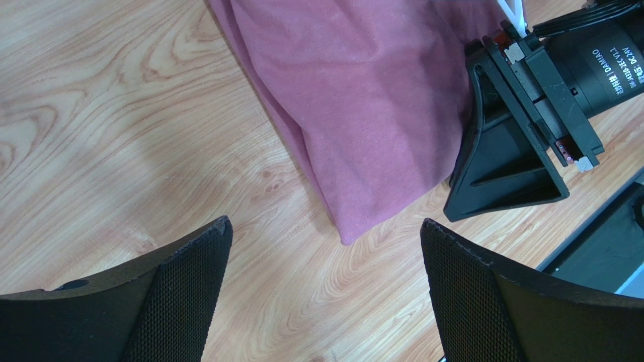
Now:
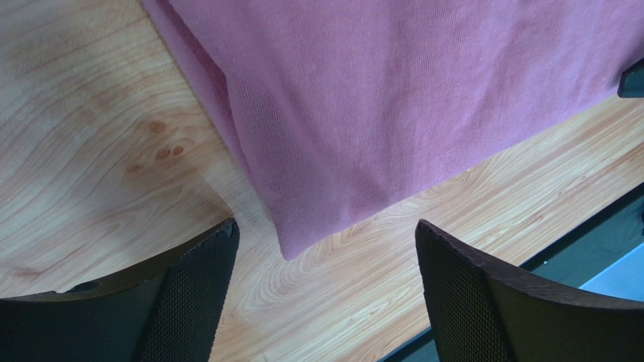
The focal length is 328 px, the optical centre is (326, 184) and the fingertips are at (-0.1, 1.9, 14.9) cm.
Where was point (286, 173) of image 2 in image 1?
[337, 179]
